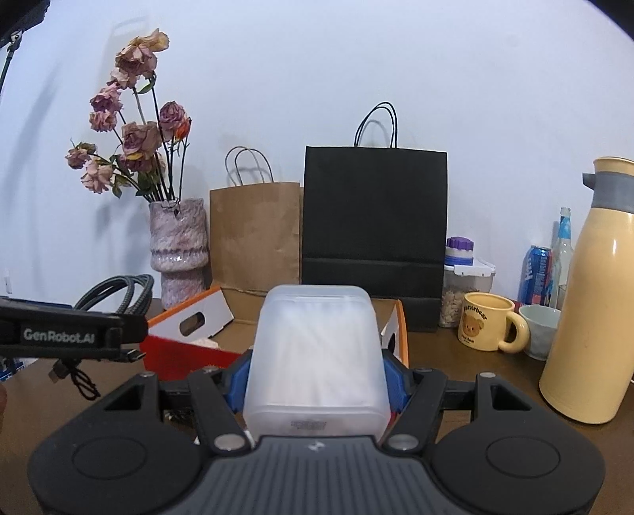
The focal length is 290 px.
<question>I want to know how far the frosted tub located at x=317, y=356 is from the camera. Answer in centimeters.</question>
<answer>11.4 centimeters from the camera.</answer>
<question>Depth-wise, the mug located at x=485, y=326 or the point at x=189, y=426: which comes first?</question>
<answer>That's the point at x=189, y=426.</answer>
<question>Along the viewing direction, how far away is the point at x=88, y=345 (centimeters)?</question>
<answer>I'd say 10.9 centimeters.</answer>
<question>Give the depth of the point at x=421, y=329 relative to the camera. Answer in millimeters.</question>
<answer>It's 516 millimeters away.</answer>
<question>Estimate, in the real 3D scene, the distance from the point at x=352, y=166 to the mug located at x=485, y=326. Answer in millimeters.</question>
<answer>~348 millimeters</answer>
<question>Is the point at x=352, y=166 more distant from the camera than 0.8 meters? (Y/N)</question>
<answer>N.</answer>
